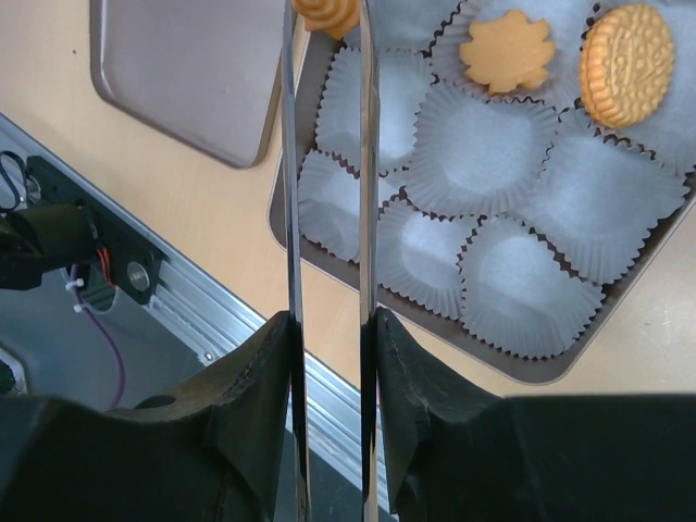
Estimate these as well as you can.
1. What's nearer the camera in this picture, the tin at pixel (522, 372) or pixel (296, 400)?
Pixel (296, 400)
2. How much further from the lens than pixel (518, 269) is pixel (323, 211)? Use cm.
4.4 centimeters
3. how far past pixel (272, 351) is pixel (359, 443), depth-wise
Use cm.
25.8 centimeters
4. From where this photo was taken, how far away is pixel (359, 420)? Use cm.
35.3 centimeters
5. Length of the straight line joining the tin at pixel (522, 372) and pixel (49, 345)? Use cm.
63.1 centimeters
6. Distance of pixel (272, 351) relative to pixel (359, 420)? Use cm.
27.4 centimeters
